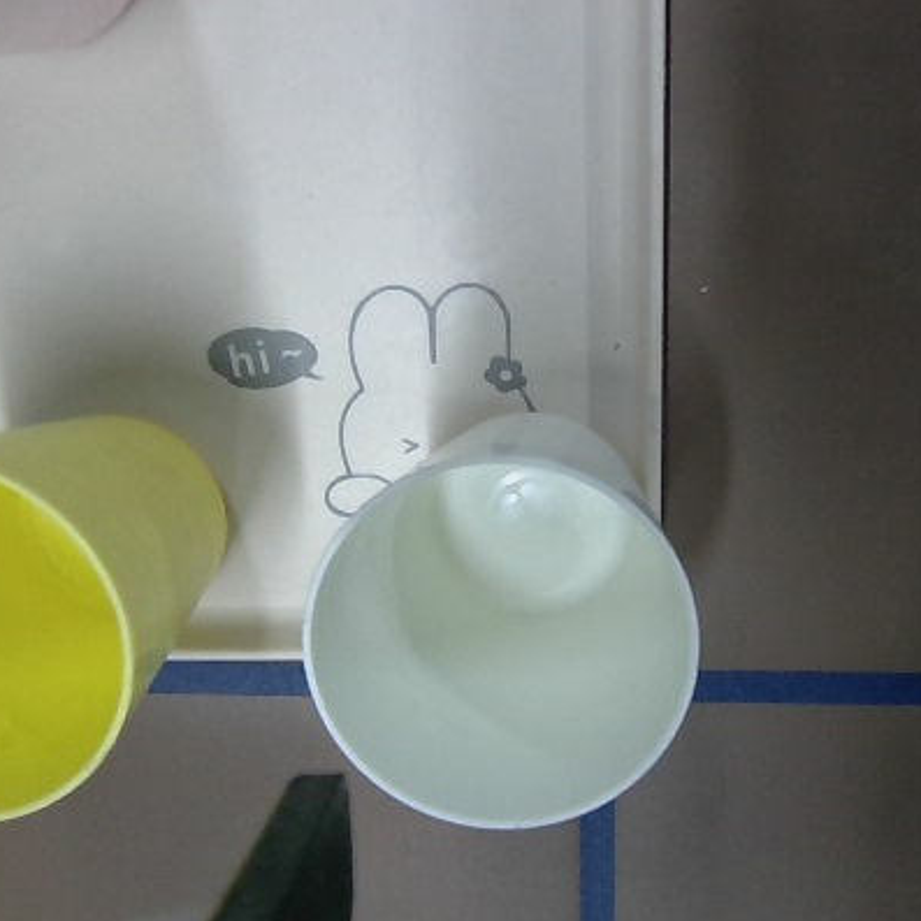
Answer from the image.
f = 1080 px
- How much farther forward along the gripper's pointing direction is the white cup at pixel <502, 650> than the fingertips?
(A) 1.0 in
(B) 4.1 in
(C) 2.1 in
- (B) 4.1 in
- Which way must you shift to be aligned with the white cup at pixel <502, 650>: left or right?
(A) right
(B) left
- (B) left
